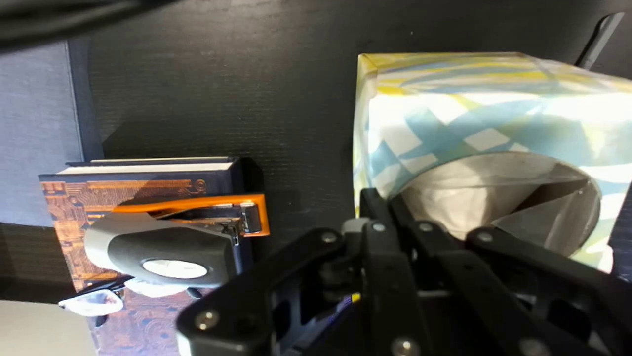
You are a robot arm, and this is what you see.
What's the camera's distance to pixel column 131, row 42?
=> 0.301 m
How far off is the patterned book at column 142, row 316 from whoever took this picture?
=> 0.332 m
What's the depth to pixel column 263, row 283?
=> 0.098 m
How far back is pixel column 500, row 100 relative to pixel column 428, row 321, as seen by the camera?
=> 0.055 m
Tell which is farther away: pixel column 272, row 137 or pixel column 263, row 308.
=> pixel column 272, row 137
the depth at pixel column 169, row 333?
=> 0.079 m
Please give distance of the patterned book at column 142, row 316 from pixel column 500, row 100.
=> 0.338 m
What's the spatial distance between pixel column 428, row 321 and pixel column 272, row 137?
=> 0.255 m
